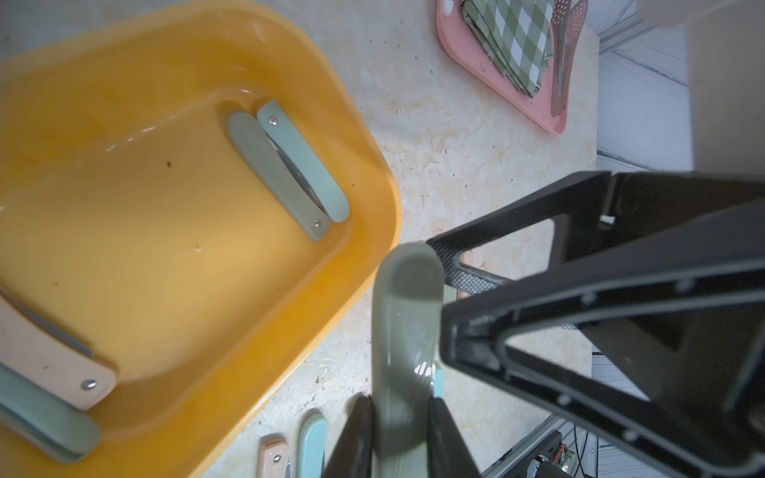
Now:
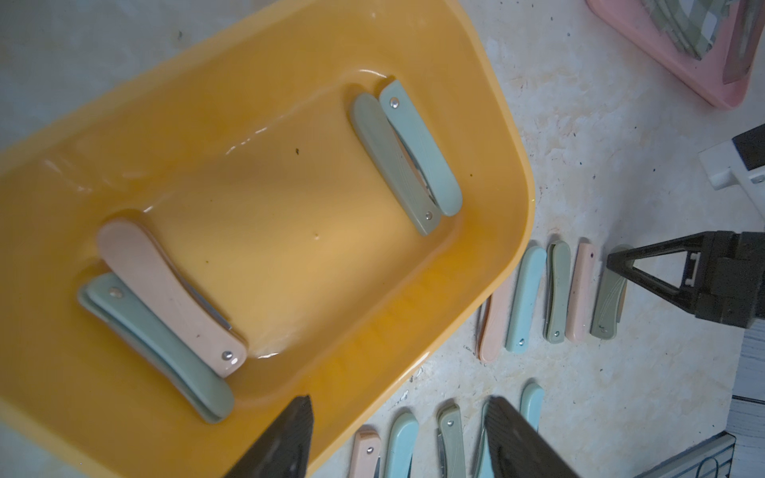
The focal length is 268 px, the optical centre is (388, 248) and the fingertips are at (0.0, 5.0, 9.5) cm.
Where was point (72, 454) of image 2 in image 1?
out of view
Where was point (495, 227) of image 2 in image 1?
[375, 229]
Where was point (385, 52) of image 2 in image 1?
[257, 74]
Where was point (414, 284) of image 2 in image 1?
[308, 287]
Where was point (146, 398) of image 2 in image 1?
out of view
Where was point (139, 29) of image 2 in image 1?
out of view
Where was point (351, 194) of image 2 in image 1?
[236, 206]
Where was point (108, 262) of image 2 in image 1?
out of view
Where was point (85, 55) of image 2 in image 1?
out of view
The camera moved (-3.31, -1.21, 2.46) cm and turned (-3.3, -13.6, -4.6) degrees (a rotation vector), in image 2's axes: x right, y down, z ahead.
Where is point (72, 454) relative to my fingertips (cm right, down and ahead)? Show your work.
In image 1: out of view, so can't triangulate
Estimated depth ≈ 9.7 cm
Right of the camera ≈ -11.6 cm
Down from the camera ≈ 7.0 cm
Offset = (right, down, depth) − fingertips = (-11.6, 7.0, 9.7) − (0.0, 5.0, 9.5) = (-11.6, 2.0, 0.2) cm
Between the fingers? no
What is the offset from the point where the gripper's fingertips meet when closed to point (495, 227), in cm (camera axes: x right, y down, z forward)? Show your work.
In image 1: (375, 229)
Lens distortion: small
Without the rotation = (375, 229) rotated by (3.3, 13.6, 4.6) degrees = (442, 214)
Parallax in x = 442 − 495 = -53 px
Pixels from centre = 442 − 388 = 54 px
Depth = (focal length × move right − pixels from centre × move ahead) / parallax = (268 × (-3.31) − 54 × 2.46) / (-53) = (-887.08 − 132.84) / (-53) = -1019.92 / (-53) = 19.2 cm
Right of the camera = (x − centre x) × depth / focal length = (495 − 388) × 19.2 / 268 = 7.7 cm
Down from the camera = (y − centre y) × depth / focal length = (227 − 248) × 19.2 / 268 = -1.5 cm
Offset = (right, down, depth) − fingertips = (7.7, -1.5, 19.2) − (0.0, 5.0, 9.5) = (7.7, -6.5, 9.7) cm
Between the fingers? no
